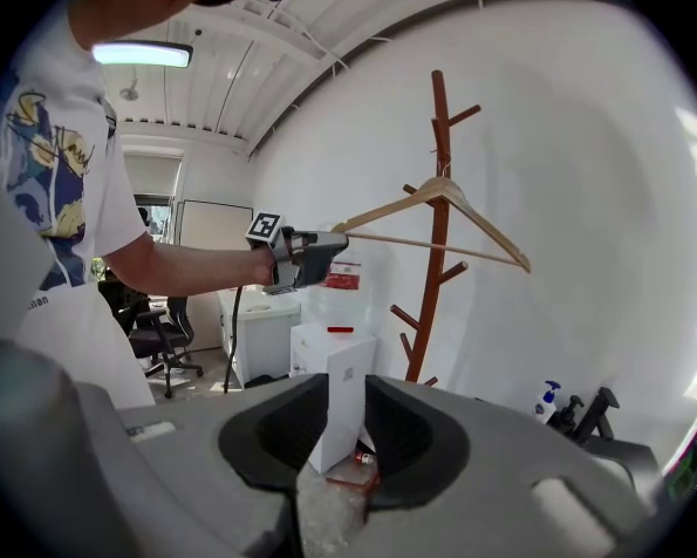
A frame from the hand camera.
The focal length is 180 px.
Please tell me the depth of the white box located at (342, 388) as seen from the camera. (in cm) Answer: Around 66.8 cm
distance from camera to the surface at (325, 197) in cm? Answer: Around 103.6 cm
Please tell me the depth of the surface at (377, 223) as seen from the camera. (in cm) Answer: Around 77.1 cm
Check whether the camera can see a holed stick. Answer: No
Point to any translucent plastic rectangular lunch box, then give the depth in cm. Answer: Translucent plastic rectangular lunch box not visible
